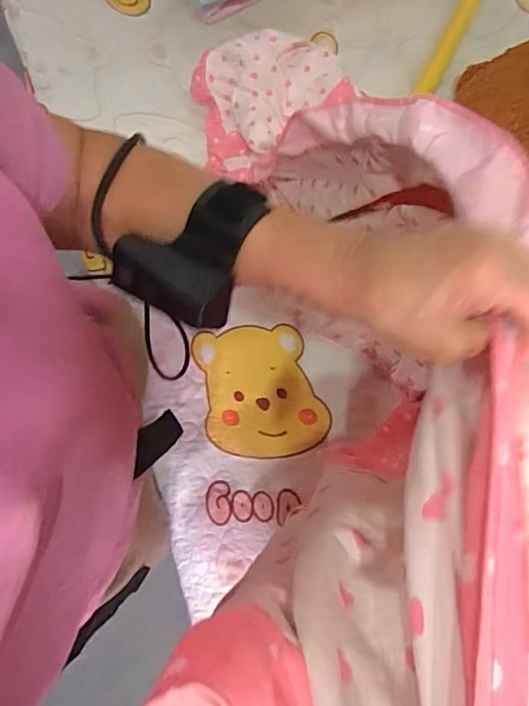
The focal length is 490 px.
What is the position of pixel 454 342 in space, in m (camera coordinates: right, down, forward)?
(0.095, -0.008, 0.236)

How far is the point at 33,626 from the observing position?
0.910ft

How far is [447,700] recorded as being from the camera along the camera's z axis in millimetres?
188

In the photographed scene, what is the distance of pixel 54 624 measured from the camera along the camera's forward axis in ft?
0.975

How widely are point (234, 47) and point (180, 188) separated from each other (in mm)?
698

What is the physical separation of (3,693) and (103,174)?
261mm

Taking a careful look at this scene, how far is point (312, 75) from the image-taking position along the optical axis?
2.609ft

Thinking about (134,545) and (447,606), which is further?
(134,545)

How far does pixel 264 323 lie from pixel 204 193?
1.952 ft

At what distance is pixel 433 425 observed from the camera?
262mm

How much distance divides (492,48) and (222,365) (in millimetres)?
833

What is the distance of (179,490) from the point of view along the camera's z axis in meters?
0.855

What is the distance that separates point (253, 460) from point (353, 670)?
0.644 m

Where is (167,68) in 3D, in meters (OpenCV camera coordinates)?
(-0.186, -0.560, 0.878)

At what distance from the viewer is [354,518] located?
29.7cm

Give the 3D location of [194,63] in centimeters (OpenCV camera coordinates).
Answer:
(-12.9, -55.2, 84.8)

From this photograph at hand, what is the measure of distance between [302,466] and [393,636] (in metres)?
0.621

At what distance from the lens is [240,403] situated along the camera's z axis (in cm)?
86.4

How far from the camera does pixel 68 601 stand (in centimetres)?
31.3
